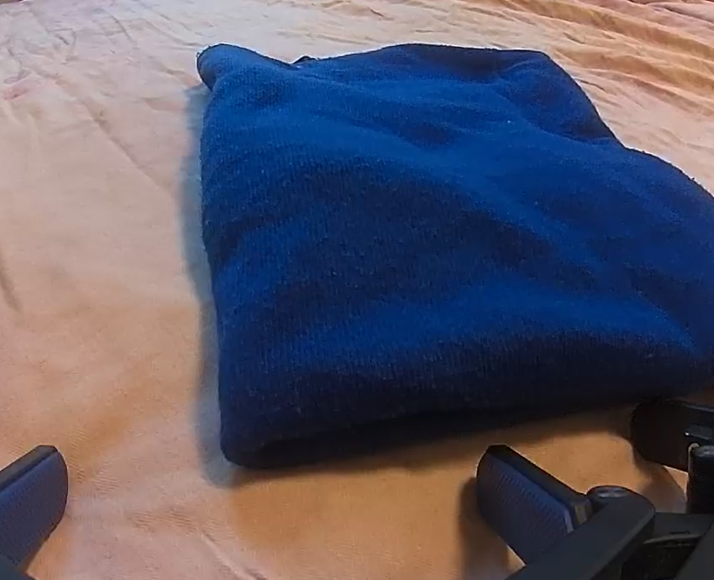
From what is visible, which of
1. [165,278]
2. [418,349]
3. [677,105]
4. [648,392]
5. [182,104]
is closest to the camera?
[418,349]

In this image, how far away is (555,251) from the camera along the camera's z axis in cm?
18.7

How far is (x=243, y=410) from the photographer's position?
14.0cm

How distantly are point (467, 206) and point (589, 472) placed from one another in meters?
0.086

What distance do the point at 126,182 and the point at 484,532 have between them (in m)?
0.195

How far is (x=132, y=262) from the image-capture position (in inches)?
8.06

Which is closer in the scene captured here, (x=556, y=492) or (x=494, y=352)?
(x=556, y=492)

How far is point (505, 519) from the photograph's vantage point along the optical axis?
0.123m

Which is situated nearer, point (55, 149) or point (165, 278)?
point (165, 278)

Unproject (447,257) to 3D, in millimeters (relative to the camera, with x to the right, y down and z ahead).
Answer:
(25, -9, 175)

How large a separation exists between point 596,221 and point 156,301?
0.146 metres

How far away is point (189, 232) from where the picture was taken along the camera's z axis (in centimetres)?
22.3

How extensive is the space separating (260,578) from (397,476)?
0.042 m

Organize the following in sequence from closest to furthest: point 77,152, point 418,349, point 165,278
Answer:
point 418,349 < point 165,278 < point 77,152

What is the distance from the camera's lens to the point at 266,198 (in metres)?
0.186

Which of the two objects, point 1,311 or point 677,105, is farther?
point 677,105

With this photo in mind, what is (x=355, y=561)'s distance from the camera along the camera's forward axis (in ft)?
0.417

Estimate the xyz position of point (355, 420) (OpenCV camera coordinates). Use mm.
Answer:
(0, 30, 144)

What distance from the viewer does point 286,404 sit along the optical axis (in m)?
0.140

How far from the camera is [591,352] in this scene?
0.526 feet

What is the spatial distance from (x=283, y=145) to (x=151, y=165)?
8.7cm

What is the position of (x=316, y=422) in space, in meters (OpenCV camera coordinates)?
(-0.009, 0.030, 0.141)

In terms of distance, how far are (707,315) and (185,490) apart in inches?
6.27
